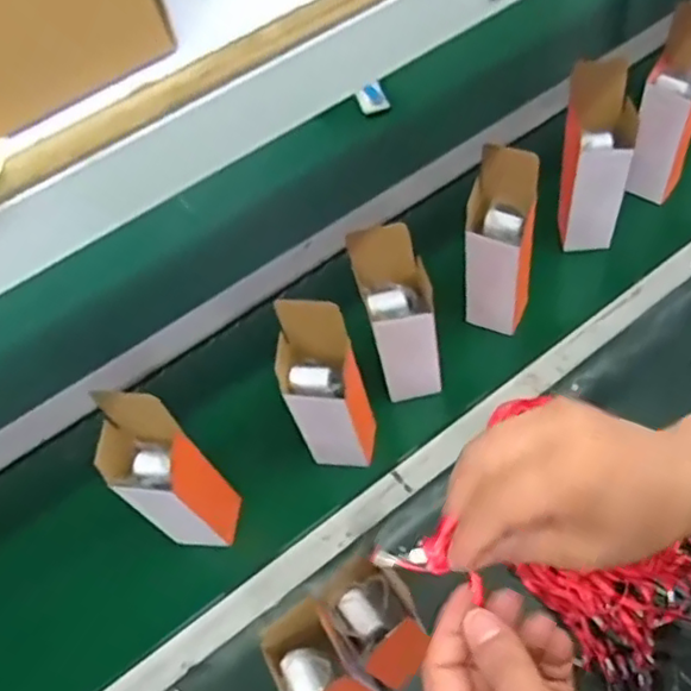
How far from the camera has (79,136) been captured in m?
0.342

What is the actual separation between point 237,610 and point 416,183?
26.55 inches

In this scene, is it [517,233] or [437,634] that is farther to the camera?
[517,233]

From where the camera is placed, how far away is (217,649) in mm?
732

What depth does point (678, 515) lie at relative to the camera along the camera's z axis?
0.308 metres

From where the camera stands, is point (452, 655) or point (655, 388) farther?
point (655, 388)

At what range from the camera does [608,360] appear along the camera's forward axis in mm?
822

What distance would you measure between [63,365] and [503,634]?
95.8 centimetres

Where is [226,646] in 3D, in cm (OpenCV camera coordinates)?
(-12.0, 31.2, 73.3)

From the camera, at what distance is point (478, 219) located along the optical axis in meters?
0.787

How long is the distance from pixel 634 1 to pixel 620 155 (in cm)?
88.5

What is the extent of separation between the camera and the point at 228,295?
0.971 metres

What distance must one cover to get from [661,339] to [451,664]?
61.8 cm

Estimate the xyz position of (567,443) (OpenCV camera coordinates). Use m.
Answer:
(0.103, 0.045, 0.312)

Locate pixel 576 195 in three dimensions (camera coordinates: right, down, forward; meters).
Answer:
(0.285, -0.184, 0.854)

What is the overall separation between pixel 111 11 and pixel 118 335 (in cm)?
82.4

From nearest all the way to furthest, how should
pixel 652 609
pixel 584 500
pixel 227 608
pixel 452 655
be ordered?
pixel 584 500, pixel 452 655, pixel 652 609, pixel 227 608

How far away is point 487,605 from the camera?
1.117ft

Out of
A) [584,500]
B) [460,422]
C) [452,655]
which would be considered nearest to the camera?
[584,500]

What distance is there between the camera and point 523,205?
75.0cm

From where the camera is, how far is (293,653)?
555mm

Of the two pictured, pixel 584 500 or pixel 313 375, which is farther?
pixel 313 375

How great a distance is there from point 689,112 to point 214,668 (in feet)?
2.755
